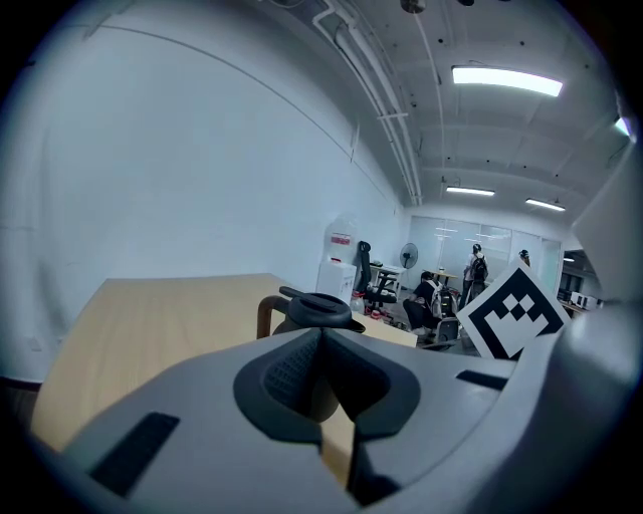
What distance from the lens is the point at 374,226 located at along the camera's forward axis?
116.56 inches

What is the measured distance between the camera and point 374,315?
1409 millimetres

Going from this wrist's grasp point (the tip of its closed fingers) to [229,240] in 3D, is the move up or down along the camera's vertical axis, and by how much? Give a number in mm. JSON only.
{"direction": "up", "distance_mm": 150}

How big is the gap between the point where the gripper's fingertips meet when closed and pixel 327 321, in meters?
0.07

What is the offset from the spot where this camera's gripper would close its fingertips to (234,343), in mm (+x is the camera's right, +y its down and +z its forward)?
(-273, 213, 270)

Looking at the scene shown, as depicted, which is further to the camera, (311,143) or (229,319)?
(311,143)

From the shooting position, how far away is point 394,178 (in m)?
3.75

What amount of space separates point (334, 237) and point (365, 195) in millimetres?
1240

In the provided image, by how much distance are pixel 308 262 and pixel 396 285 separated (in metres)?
2.40

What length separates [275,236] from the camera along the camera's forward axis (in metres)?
1.23

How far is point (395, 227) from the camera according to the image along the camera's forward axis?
439.1cm

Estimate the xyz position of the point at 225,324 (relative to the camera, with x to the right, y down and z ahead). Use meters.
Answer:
(-0.342, 0.246, 0.453)

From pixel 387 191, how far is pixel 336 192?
2.24 metres

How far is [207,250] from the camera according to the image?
0.82 m

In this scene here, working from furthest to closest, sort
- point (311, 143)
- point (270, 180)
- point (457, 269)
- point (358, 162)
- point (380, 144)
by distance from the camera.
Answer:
point (457, 269) → point (380, 144) → point (358, 162) → point (311, 143) → point (270, 180)

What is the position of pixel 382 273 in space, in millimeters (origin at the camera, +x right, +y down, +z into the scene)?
(1161, 374, 2888)

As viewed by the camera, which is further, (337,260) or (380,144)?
(380,144)

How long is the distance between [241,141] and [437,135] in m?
4.43

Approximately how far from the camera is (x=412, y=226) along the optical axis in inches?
201.01

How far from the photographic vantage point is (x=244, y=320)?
509 mm

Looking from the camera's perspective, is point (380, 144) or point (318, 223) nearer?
point (318, 223)

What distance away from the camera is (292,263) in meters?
1.43

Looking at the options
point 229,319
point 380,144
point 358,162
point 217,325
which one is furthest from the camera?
point 380,144

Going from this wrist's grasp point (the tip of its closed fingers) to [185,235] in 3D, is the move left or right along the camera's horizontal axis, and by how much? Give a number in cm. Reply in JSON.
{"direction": "left", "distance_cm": 81.2}

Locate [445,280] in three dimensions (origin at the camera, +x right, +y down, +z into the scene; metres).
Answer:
(3.899, 0.830, 4.083)

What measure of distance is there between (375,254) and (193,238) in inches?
124.47

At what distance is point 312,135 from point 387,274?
259.5 cm
